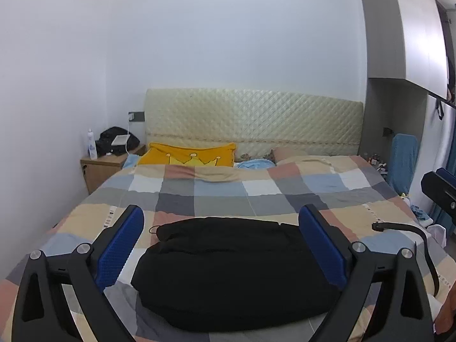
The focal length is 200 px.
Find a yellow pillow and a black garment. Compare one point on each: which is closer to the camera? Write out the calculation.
Yellow pillow: at (189, 155), depth ≈ 126.9 cm
Black garment: at (234, 268), depth ≈ 36.6 cm
Comparison: 36.6 < 126.9
Closer: black garment
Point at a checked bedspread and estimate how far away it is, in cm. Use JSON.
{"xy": [257, 195], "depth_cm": 94.8}
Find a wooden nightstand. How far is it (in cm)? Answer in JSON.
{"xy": [106, 169], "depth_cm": 122.3}
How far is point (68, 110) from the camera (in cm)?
105.8
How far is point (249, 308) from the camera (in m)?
0.306
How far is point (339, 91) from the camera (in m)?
1.354
